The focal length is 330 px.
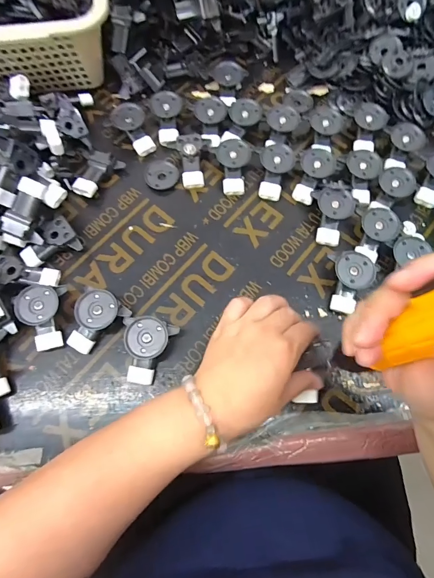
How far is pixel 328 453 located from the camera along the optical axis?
324mm

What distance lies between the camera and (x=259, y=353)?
10.63 inches

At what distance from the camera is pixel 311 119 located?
44.2 cm

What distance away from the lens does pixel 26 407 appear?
1.113 feet

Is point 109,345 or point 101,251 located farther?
point 101,251

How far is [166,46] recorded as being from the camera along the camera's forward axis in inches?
18.75

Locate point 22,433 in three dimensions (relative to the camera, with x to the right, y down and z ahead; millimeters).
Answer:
(-196, 146, 333)

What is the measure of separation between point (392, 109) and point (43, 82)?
1.566ft

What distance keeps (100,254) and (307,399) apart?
0.29m

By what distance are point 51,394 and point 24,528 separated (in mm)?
127

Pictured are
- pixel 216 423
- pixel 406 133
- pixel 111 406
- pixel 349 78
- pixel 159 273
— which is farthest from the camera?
pixel 349 78

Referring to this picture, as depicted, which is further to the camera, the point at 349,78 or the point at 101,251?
the point at 349,78

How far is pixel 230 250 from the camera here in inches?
15.84

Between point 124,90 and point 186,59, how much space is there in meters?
0.10

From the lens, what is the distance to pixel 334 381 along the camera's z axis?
13.91 inches

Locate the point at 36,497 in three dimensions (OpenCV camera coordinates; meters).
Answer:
(-0.134, 0.155, 0.246)

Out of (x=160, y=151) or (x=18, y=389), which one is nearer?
(x=18, y=389)

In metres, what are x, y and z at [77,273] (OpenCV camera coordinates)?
(-0.165, -0.019, 0.391)

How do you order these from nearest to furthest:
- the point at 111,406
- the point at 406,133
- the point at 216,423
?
the point at 216,423 → the point at 111,406 → the point at 406,133

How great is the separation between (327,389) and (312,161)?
0.901ft

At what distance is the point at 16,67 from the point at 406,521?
794 millimetres

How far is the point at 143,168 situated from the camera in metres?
0.44

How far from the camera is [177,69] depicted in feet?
1.58
